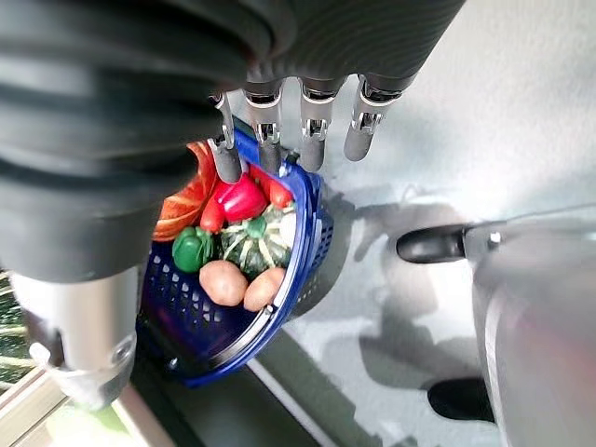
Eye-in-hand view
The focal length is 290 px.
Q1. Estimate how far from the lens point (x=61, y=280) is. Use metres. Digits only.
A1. 0.056

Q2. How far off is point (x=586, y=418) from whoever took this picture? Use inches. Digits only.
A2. 4.6

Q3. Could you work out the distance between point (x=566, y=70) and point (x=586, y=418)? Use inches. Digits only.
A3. 25.3

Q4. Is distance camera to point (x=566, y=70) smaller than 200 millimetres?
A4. No.

